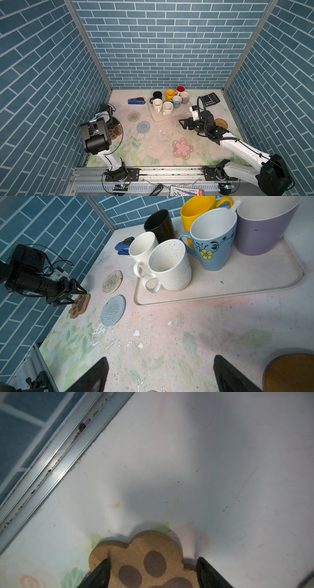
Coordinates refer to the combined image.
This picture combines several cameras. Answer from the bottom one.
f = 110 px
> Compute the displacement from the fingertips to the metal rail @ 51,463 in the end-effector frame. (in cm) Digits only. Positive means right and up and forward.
[-8.3, 7.1, 3.3]
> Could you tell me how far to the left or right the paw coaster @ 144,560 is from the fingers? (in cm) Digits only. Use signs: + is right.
-0.7
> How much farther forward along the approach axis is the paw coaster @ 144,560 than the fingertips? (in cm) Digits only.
0.6
